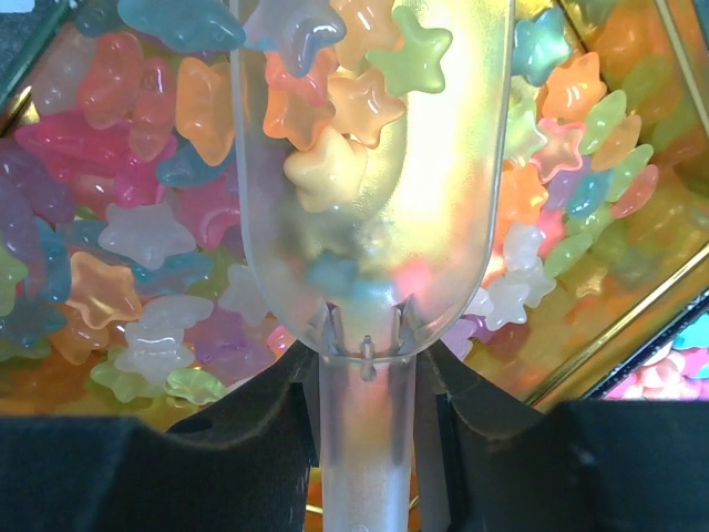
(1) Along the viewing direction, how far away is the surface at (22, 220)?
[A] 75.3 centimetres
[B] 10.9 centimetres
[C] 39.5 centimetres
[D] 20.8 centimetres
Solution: B
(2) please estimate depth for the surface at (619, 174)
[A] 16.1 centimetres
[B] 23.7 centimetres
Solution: A
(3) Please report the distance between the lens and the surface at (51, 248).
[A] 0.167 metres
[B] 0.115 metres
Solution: B
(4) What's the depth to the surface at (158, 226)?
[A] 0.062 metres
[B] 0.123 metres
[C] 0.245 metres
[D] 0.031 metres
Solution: B
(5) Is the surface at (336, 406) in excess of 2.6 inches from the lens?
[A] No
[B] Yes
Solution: B
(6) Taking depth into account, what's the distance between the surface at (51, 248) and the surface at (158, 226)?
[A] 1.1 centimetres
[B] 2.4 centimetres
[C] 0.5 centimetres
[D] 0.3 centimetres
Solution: B
